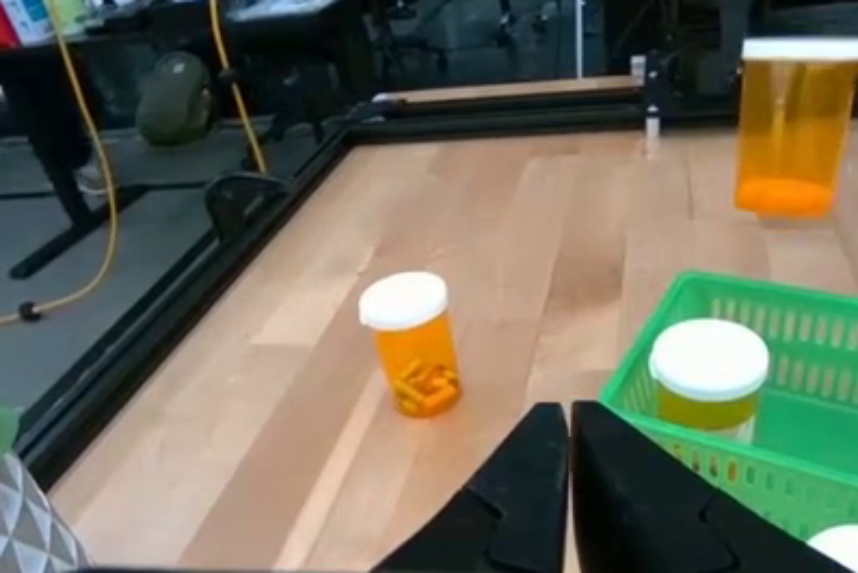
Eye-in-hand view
The white cap at (709, 357) width?
[a] 3 inches
[b] 2 inches
[c] 1 inch
[d] 5 inches
=> [b]
I'd like the distance from the camera to the white cap at (709, 357).
[a] 11 inches
[b] 15 inches
=> [a]
